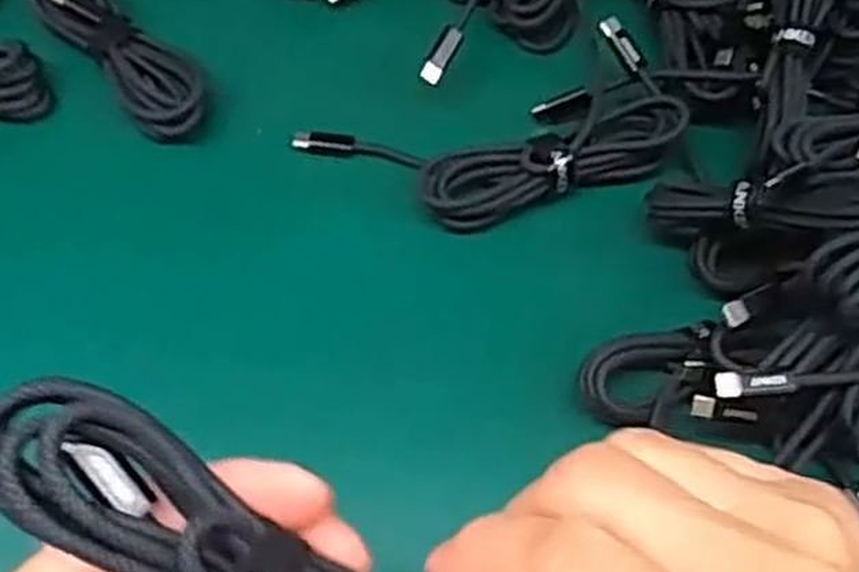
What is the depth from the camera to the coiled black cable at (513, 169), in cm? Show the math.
Opposite edges: (299, 152), (688, 109)
Actual span across the line of sight ≈ 16.6 cm
Span in pixels = √((688 - 299)² + (152 - 109)²) = 391 px
Focal length ≈ 970 px
Distance from the camera = focal length × actual span / span in pixels = 970 × 16.6 / 391 = 41.2 cm
